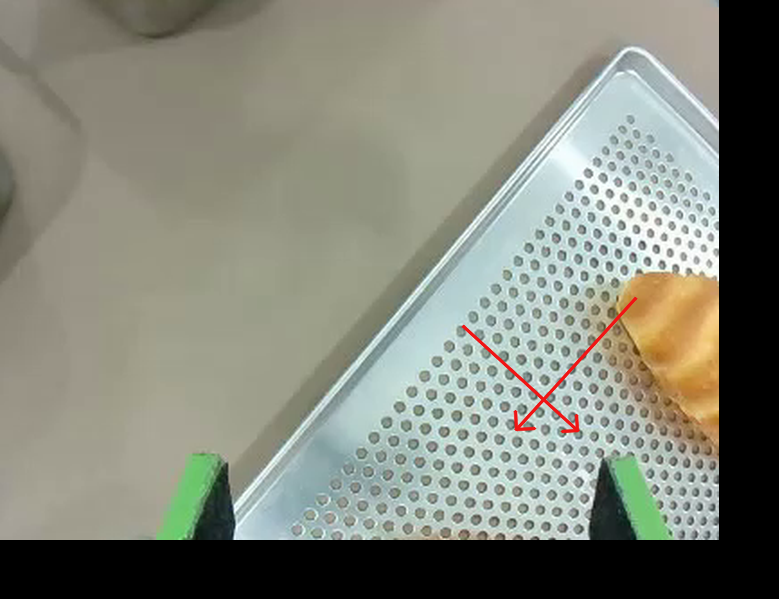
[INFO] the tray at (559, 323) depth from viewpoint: 27 cm.
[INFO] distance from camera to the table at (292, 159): 27 cm.
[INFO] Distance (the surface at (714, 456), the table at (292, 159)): 24 cm.
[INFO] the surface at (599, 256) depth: 28 cm.
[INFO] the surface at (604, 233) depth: 28 cm.
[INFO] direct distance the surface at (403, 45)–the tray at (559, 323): 14 cm.
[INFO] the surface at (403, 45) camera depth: 29 cm.
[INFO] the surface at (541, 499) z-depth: 26 cm.
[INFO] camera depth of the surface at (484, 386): 27 cm.
